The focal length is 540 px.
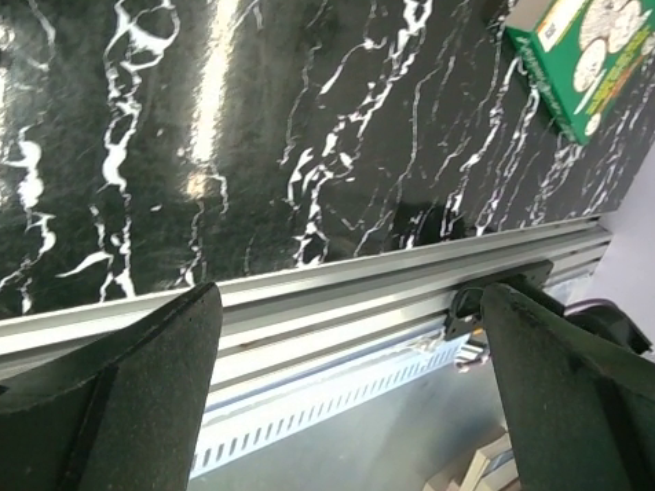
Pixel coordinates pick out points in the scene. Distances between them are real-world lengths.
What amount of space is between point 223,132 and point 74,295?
10.4cm

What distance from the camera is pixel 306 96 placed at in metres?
0.287

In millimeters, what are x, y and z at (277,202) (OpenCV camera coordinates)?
(-29, -25, 314)

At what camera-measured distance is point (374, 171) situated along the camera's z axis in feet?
1.167

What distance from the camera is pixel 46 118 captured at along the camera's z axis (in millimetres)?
213

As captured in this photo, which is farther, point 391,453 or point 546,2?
point 391,453

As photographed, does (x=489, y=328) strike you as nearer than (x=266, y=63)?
Yes

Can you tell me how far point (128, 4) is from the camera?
209 mm

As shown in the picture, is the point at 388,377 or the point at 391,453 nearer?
the point at 388,377

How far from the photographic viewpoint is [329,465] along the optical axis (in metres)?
0.545

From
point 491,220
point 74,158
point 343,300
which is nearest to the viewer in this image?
point 74,158

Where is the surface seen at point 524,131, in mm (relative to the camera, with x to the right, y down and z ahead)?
(175, -101, 459)

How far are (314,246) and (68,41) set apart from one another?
0.636 ft

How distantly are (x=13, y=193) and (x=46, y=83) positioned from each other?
4.7 cm

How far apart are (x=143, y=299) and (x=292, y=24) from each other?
0.161 meters

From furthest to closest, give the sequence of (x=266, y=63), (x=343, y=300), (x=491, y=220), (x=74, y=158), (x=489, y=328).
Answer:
1. (x=491, y=220)
2. (x=343, y=300)
3. (x=266, y=63)
4. (x=74, y=158)
5. (x=489, y=328)

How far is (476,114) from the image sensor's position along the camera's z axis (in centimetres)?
39.7

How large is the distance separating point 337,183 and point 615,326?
0.336 m

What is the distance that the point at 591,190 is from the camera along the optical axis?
2.097 feet

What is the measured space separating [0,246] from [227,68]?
123 millimetres

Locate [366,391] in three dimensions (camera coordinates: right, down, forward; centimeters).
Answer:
(3.8, 13.8, 51.1)

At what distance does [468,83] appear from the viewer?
37.1cm

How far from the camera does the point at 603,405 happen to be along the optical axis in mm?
77
